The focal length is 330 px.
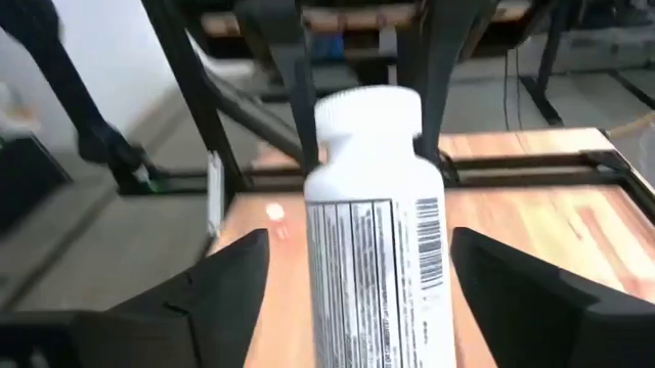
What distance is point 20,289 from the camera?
5.902ft

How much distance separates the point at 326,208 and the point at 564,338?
3.17 inches

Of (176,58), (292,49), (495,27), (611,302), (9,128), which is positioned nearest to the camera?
(611,302)

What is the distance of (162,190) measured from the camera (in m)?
0.761

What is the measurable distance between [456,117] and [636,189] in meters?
2.043

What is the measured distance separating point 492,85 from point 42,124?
349.0 cm

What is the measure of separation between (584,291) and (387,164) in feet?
0.226

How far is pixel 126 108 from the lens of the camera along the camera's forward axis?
2.852 metres

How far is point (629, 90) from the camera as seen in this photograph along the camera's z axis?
246.1 cm

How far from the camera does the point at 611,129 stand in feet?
6.982

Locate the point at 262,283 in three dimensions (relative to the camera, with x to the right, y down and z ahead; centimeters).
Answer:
(-2.1, 3.0, 9.8)

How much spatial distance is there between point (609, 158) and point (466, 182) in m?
0.267

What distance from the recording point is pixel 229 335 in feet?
0.244

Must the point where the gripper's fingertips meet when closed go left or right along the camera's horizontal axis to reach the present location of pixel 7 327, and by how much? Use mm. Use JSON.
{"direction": "left", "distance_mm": 45}

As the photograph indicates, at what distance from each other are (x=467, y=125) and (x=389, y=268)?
2.503m

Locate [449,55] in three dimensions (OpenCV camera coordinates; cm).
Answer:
(5.2, -5.8, 14.8)

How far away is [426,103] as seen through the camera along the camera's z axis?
0.147 metres

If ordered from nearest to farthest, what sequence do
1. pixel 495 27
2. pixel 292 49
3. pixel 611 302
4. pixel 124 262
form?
pixel 611 302, pixel 292 49, pixel 495 27, pixel 124 262

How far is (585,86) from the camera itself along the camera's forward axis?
102.40 inches

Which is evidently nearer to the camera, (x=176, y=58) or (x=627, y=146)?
(x=176, y=58)

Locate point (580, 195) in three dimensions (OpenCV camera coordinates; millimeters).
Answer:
(440, 22, 586)

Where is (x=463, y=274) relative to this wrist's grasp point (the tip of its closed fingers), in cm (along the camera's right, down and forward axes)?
(2.7, 0.8, -1.2)

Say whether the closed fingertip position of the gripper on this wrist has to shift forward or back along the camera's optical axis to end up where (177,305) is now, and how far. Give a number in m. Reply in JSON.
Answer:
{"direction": "back", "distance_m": 0.050}

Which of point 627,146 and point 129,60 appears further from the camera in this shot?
point 129,60

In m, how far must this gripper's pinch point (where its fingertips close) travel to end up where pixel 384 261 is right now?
0.013

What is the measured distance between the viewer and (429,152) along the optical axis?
5.83 inches

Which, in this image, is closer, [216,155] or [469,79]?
[216,155]
